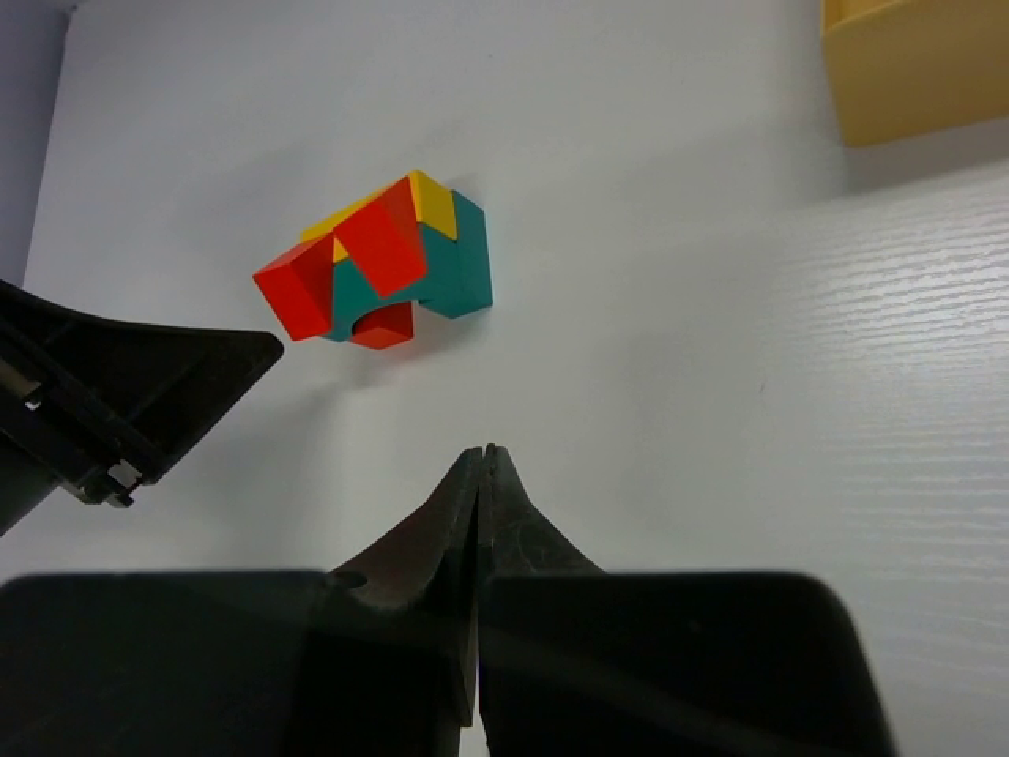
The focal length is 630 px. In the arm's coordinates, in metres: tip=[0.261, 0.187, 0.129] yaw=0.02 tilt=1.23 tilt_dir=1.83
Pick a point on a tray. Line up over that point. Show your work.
Tray: pixel (915, 63)
Spot straight below the gripper: (651, 498)
Gap right in the picture ~ 0.104 m
Gap up in the picture ~ 0.111 m
Picture right, in the arm's axes = (cos(yaw), sin(yaw)) = (cos(0.02), sin(0.02)) = (1.000, 0.020)
Picture up, in the arm's axes = (-sin(yaw), cos(yaw)) = (-0.020, 1.000)
Move = gap right * picture right + gap up * picture up = 0.104 * (1.000, 0.020) + 0.111 * (-0.020, 1.000) = (0.102, 0.113) m
New position = tip + move = (0.261, 0.187) + (0.102, 0.113) = (0.363, 0.300) m
Length of the move = sqrt(0.102**2 + 0.113**2) = 0.152 m
Lined up before moving (within 0.02 m)? 0.152 >= 0.02, so no
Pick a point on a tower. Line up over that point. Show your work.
Tower: pixel (383, 262)
Spot straight below the gripper: (651, 498)
Gap right in the picture ~ -0.080 m
Gap up in the picture ~ 0.094 m
Picture right, in the arm's axes = (cos(yaw), sin(yaw)) = (cos(0.02), sin(0.02)) = (1.000, 0.020)
Picture up, in the arm's axes = (-sin(yaw), cos(yaw)) = (-0.020, 1.000)
Move = gap right * picture right + gap up * picture up = -0.080 * (1.000, 0.020) + 0.094 * (-0.020, 1.000) = (-0.082, 0.092) m
New position = tip + move = (0.261, 0.187) + (-0.082, 0.092) = (0.179, 0.279) m
Length of the move = sqrt((-0.082)**2 + 0.092**2) = 0.123 m
Lined up before moving (within 0.02 m)? 0.123 >= 0.02, so no
